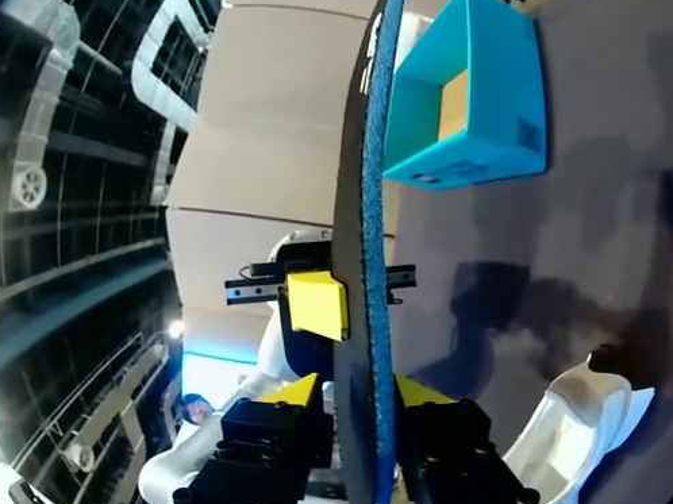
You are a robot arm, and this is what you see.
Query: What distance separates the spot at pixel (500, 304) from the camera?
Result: Approx. 368 mm
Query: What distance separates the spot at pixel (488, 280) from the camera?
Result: Approx. 409 mm
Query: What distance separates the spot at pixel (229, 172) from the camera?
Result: Approx. 1554 mm
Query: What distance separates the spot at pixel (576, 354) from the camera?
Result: Approx. 214 mm
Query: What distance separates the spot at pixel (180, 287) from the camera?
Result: Approx. 1784 mm
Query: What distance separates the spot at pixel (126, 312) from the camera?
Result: Approx. 4473 mm
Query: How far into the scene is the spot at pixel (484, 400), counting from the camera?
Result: Approx. 350 mm
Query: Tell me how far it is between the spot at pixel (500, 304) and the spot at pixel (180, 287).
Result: Approx. 1962 mm
